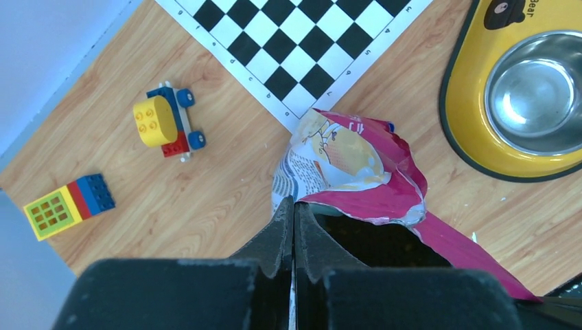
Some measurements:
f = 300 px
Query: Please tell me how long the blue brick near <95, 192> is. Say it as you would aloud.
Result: Six centimetres
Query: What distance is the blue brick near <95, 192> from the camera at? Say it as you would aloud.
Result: Forty-seven centimetres
